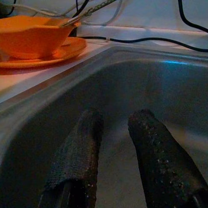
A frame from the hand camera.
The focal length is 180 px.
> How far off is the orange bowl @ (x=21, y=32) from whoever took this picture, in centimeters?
23.2 cm.
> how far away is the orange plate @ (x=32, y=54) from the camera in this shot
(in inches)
11.3 in.
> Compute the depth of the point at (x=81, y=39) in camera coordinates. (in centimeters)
36.8 cm.
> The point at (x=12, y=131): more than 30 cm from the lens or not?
No.
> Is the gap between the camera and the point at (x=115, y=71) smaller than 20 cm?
No.
